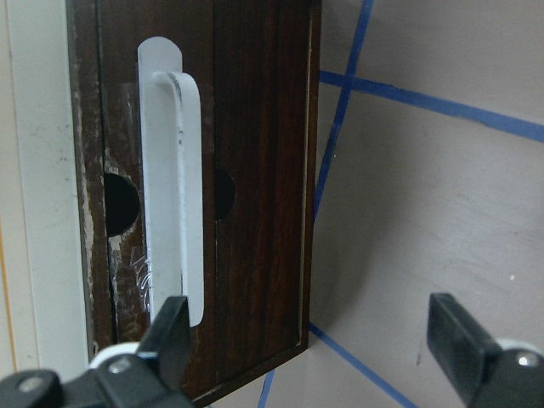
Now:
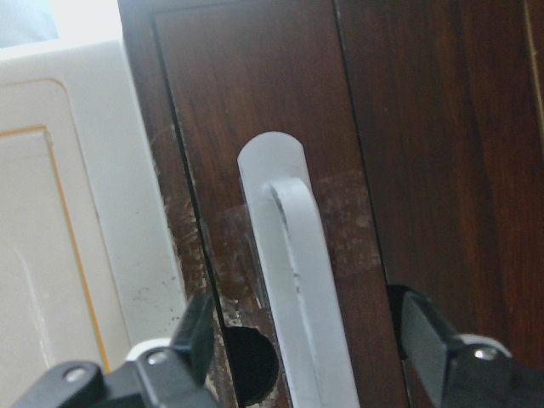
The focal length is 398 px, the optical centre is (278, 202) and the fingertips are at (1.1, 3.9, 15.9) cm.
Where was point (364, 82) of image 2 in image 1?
[225, 26]
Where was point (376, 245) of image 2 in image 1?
[213, 139]
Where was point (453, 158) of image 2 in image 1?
[262, 98]
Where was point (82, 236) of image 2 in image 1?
out of view
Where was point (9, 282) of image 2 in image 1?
out of view
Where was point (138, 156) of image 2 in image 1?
[57, 19]
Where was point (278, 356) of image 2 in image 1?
[140, 201]
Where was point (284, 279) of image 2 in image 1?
[157, 144]
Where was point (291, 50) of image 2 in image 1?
out of view
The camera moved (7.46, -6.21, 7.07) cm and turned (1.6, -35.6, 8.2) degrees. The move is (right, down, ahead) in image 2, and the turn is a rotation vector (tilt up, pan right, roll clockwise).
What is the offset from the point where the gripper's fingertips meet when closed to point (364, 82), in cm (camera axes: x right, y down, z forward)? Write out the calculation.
Same point in image 1: (225, 26)
Lens distortion: small
Without the rotation = (225, 26) rotated by (-1.6, 35.6, -8.2) degrees = (459, 14)
Disparity in x = 459 − 364 = 95 px
Pixels from centre = 459 − 278 = 181 px
Depth = (focal length × move right − pixels from centre × move ahead) / disparity = (398 × 7.46 − 181 × 7.07) / 95 = (2969.08 − 1279.67) / 95 = 1689.41 / 95 = 17.8 cm
Right of the camera = (x − centre x) × depth / focal length = (364 − 278) × 17.8 / 398 = 3.8 cm
Down from the camera = (y − centre y) × depth / focal length = (82 − 202) × 17.8 / 398 = -5.4 cm
Offset = (right, down, depth) − fingertips = (3.8, -5.4, 17.8) − (1.1, 3.9, 15.9) = (2.7, -9.3, 1.9) cm
Would the fingertips close on that exact spot? no
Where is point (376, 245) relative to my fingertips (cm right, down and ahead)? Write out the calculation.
Same point in image 1: (213, 139)
Lens distortion: small
Without the rotation = (213, 139) rotated by (-1.6, 35.6, -8.2) degrees = (465, 137)
Disparity in y = 137 − 245 = -108 px
Pixels from centre = 137 − 202 = -65 px
Depth = (focal length × move down − pixels from centre × move ahead) / disparity = (398 × (-6.21) − (-65) × 7.07) / (-108) = (-2471.58 − (-459.55)) / (-108) = -2012.03 / (-108) = 18.6 cm
Right of the camera = (x − centre x) × depth / focal length = (376 − 278) × 18.6 / 398 = 4.6 cm
Down from the camera = (y − centre y) × depth / focal length = (245 − 202) × 18.6 / 398 = 2.0 cm
Offset = (right, down, depth) − fingertips = (4.6, 2.0, 18.6) − (1.1, 3.9, 15.9) = (3.5, -1.9, 2.7) cm
Would the fingertips close on that exact spot? no
